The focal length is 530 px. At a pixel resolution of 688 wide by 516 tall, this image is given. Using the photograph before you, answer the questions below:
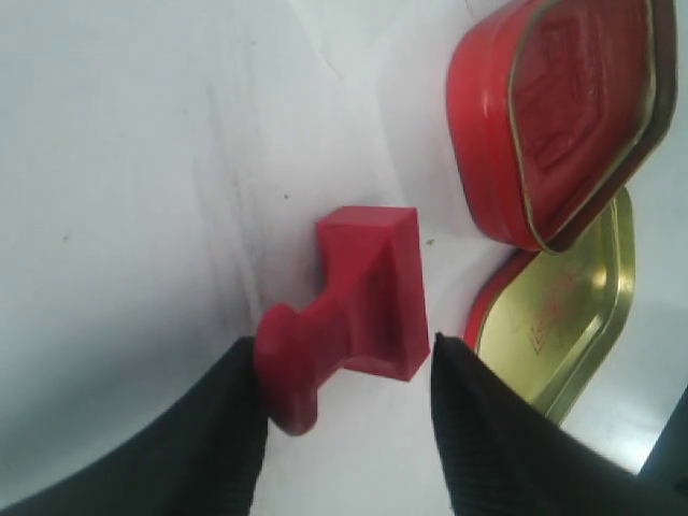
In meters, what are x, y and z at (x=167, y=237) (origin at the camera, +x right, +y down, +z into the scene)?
(-0.036, 0.001, 0.111)

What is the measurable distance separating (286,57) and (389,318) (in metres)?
0.066

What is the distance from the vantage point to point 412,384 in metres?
0.172

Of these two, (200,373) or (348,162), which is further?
(348,162)

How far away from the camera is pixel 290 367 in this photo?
0.099 m

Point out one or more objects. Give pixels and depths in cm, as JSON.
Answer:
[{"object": "red stamp", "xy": [366, 305], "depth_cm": 11.9}]

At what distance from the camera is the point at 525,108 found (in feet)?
0.586

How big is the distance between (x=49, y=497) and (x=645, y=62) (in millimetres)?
261

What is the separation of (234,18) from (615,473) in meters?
0.107

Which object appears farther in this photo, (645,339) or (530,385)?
(645,339)

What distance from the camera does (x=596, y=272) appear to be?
0.260 meters

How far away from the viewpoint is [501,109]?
0.489ft

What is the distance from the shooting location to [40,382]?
0.098m

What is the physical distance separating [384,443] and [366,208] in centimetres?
7.8

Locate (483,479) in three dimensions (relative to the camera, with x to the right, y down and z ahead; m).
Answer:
(0.021, 0.037, 0.081)

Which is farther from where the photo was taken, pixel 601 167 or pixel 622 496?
pixel 601 167

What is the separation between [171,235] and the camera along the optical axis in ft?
0.365

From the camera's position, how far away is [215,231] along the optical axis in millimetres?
118
